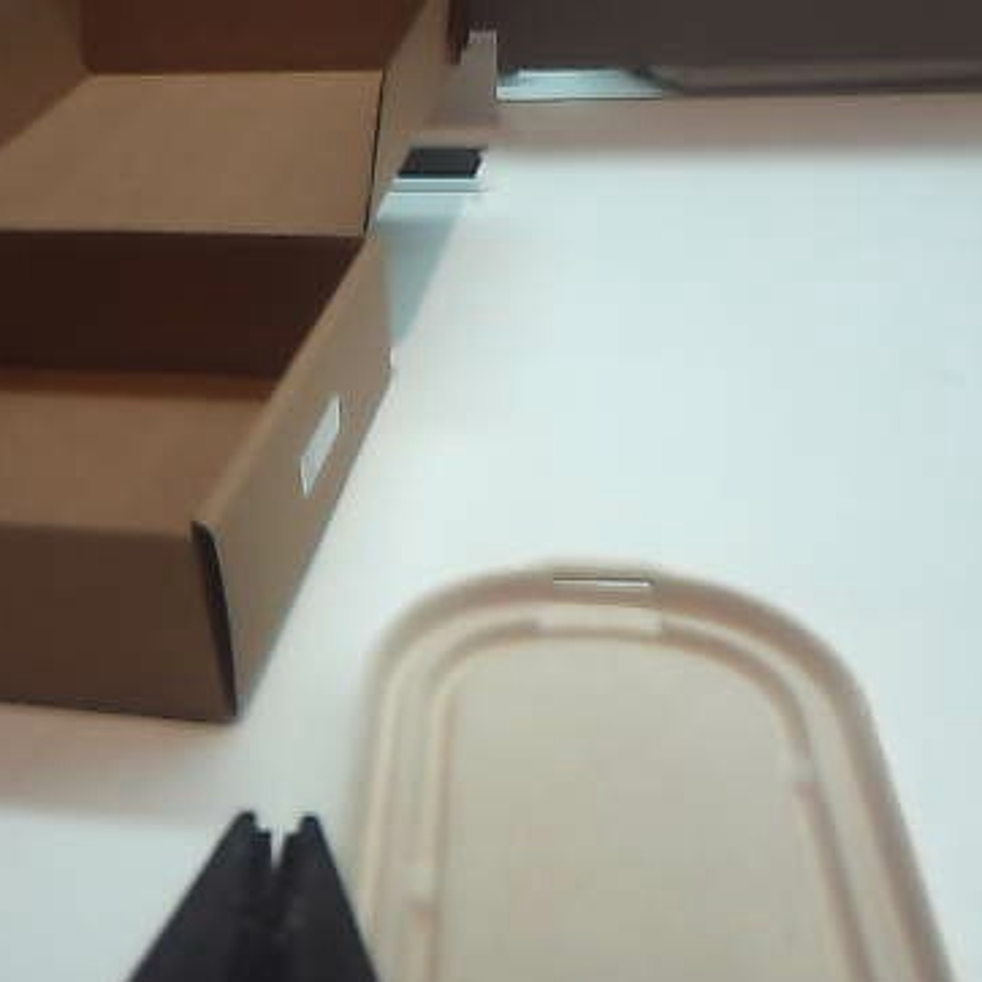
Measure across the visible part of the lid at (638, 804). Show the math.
Real span ≈ 12.4 cm
Opposite edges: (359, 804), (896, 804)
Span in the image = 896 − 359 = 537 px
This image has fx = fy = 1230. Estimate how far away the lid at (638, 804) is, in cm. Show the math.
Depth = focal length × real span ÷ span in the image = 1230 × 12.4 ÷ 537 = 28.4 cm
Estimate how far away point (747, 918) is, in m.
0.267
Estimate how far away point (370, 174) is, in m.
0.451
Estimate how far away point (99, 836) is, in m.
0.300
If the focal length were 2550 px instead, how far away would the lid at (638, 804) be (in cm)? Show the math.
Depth = focal length × real span ÷ span in the image = 2550 × 12.4 ÷ 537 = 58.9 cm
